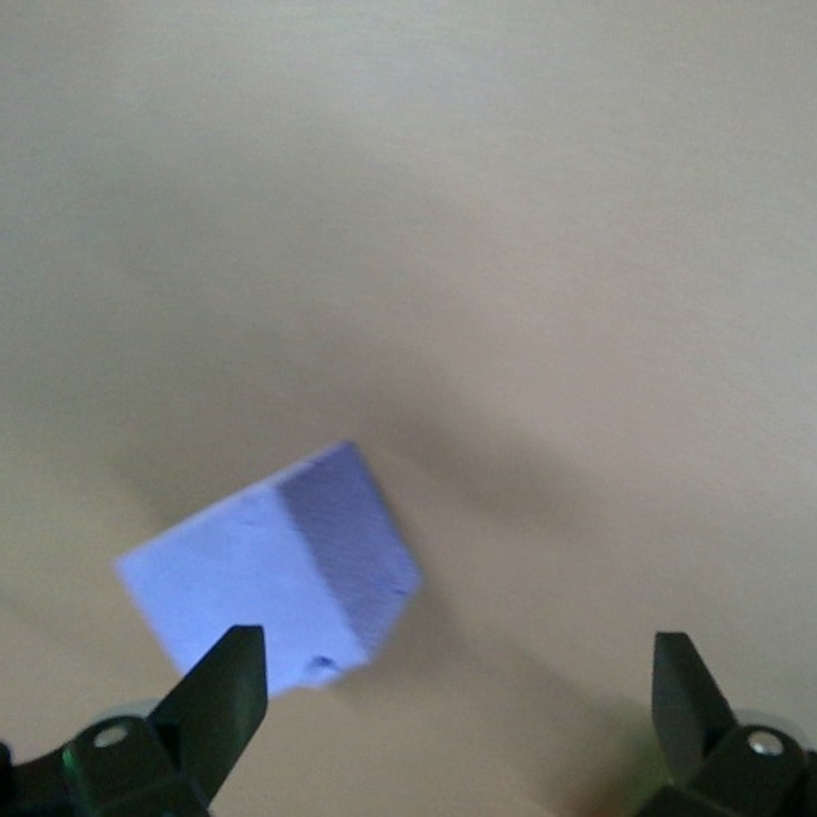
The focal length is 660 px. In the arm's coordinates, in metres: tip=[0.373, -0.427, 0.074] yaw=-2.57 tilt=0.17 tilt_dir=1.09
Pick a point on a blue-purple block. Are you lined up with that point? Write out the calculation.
Blue-purple block: pixel (302, 557)
Going straight down, the gripper lands at: (507, 545)
Offset right in the image ~ -0.051 m
Offset up in the image ~ 0.016 m
Image right, in the arm's axes = (cos(yaw), sin(yaw)) = (cos(-2.57), sin(-2.57)) = (-0.841, -0.541)
Image up, in the arm's axes = (-sin(yaw), cos(yaw)) = (0.541, -0.841)
Move = offset right * image right + offset up * image up = -0.051 * (-0.841, -0.541) + 0.016 * (0.541, -0.841) = (0.052, 0.014) m
New position = tip + move = (0.373, -0.427) + (0.052, 0.014) = (0.425, -0.413) m
Length of the move = sqrt(0.052**2 + 0.014**2) = 0.054 m
Lined up (within 0.02 m)? 0.054 >= 0.02, so no
